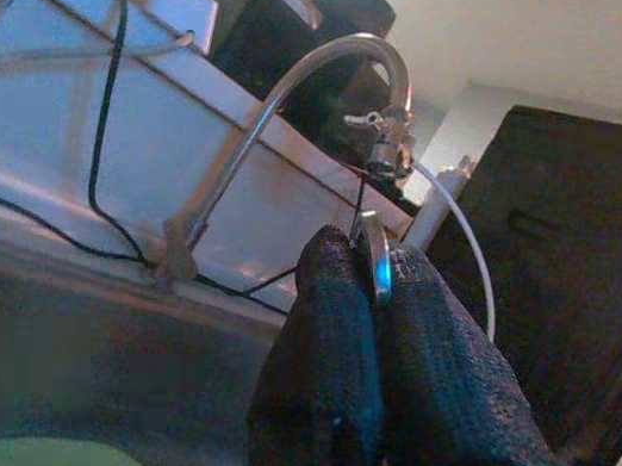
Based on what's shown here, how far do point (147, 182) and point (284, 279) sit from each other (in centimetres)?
26.7

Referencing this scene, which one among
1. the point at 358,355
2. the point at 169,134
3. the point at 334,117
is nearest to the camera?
the point at 358,355

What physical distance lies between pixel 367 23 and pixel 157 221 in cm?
47.8

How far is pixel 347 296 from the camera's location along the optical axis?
70 mm

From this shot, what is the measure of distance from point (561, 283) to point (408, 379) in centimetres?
58.9

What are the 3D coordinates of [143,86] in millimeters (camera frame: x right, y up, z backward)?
(-171, 149, -491)

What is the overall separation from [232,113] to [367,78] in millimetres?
269

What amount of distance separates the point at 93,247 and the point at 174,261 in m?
0.091

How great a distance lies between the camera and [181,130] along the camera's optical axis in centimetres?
53.3

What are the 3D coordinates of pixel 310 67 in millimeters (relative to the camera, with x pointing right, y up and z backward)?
(0, 174, -502)

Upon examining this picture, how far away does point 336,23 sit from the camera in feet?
2.481

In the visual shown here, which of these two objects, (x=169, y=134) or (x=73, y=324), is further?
(x=169, y=134)

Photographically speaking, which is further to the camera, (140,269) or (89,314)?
(140,269)

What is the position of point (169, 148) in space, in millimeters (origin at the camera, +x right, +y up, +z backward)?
(-156, 93, -535)

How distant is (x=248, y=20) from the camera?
639 mm

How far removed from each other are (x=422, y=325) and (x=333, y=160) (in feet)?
1.926

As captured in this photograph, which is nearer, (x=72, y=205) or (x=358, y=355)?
(x=358, y=355)

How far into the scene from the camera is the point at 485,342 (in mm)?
67

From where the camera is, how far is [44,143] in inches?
18.36

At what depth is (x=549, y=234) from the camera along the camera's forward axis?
598mm

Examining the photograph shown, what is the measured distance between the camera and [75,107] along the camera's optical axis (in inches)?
18.43

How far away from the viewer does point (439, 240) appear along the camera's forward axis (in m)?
0.684

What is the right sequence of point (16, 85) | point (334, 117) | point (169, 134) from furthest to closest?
point (334, 117), point (169, 134), point (16, 85)
